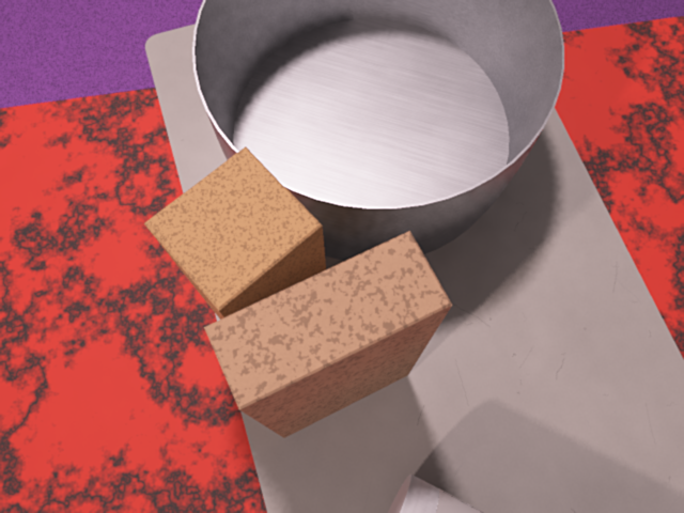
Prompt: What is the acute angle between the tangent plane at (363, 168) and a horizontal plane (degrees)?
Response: 0

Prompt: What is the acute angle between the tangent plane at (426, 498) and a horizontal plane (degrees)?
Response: 52

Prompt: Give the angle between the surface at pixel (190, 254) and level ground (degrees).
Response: 0

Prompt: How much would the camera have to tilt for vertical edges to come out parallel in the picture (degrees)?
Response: 70

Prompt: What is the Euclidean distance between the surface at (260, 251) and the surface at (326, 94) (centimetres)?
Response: 22.8

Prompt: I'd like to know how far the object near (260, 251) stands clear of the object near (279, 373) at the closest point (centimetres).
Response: 0.4

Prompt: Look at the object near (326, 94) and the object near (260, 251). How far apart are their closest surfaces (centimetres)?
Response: 1.5

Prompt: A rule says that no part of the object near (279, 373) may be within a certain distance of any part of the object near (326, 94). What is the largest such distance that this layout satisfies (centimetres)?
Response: 3.7

